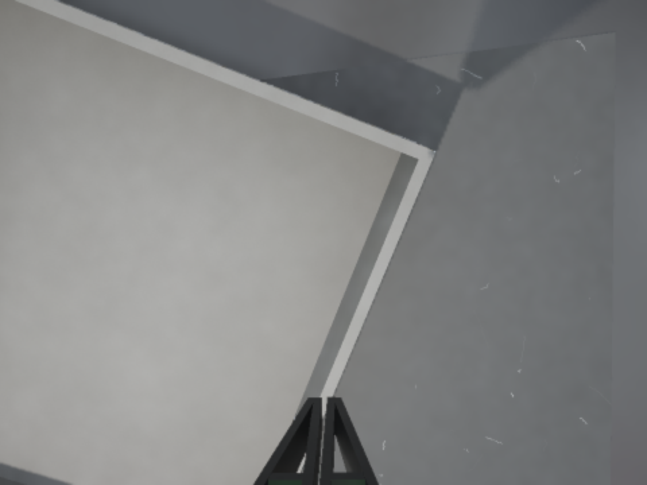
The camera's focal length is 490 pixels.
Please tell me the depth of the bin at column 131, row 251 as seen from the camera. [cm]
27.6
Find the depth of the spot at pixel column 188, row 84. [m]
0.251
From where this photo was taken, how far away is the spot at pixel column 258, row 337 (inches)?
11.3
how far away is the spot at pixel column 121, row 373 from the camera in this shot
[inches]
11.6
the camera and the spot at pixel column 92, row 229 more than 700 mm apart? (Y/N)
N.
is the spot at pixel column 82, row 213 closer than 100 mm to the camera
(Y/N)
N.
